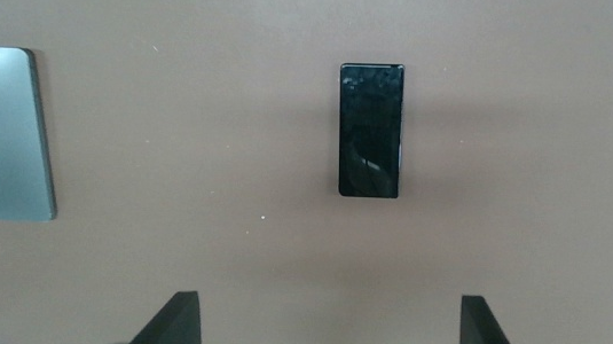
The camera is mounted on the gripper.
The width of the black phone at <372, 87> is 6.8 centimetres.
Relative to the camera, the black phone at <372, 87> sits at a depth of 49.9 centimetres.
The longest visible dimension of the black phone at <372, 87> is 15.4 centimetres.
